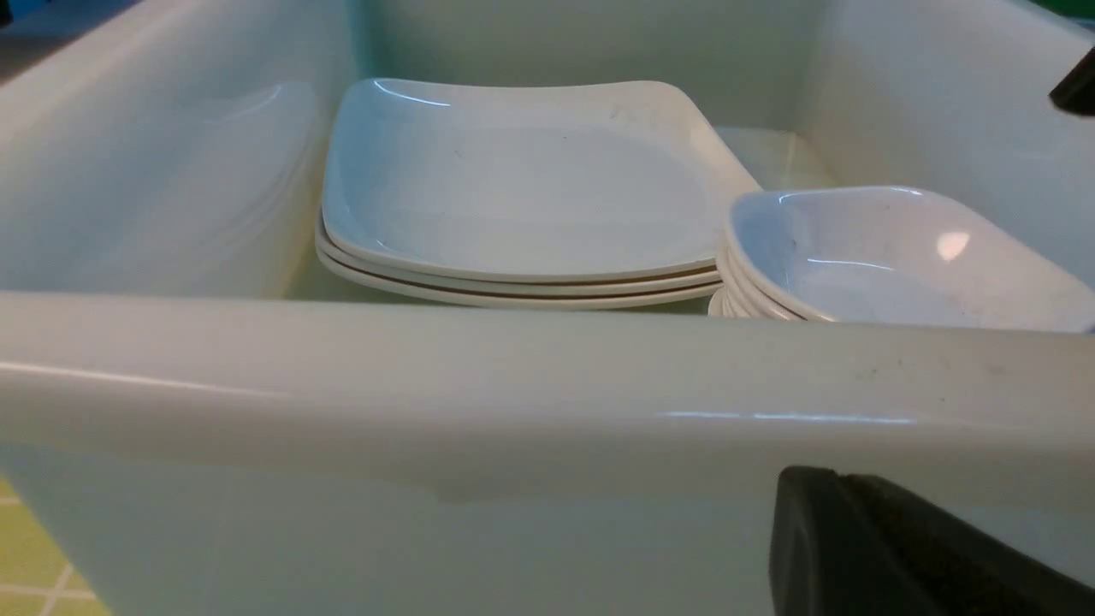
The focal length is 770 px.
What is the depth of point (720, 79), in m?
0.56
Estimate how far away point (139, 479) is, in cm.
15.5
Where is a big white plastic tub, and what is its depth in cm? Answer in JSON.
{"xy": [363, 454], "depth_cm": 12.9}
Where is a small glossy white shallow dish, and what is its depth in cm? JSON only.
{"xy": [500, 185], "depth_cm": 44.8}
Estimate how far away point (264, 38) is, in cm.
36.4
